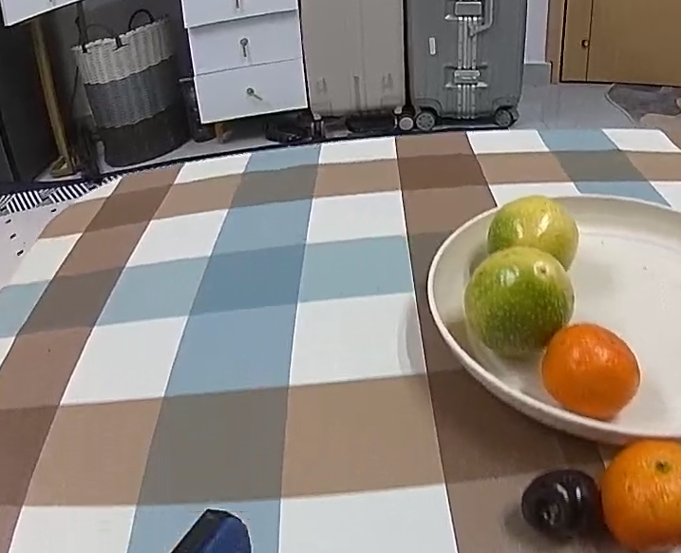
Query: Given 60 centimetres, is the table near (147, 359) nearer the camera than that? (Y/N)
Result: Y
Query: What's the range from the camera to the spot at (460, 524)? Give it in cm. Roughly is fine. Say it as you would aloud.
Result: twenty centimetres
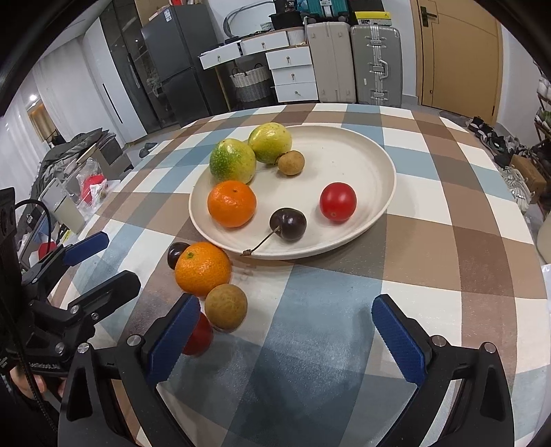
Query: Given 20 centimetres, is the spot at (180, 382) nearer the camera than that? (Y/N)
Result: Y
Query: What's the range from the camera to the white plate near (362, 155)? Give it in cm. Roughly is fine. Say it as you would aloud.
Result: twenty-one centimetres
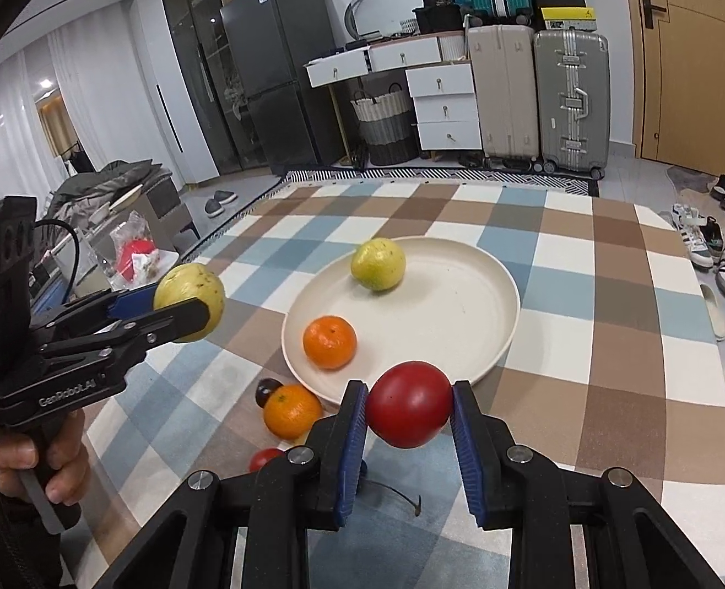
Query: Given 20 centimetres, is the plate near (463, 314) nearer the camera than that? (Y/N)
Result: N
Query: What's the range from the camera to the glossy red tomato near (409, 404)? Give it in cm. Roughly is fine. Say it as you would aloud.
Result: eleven centimetres
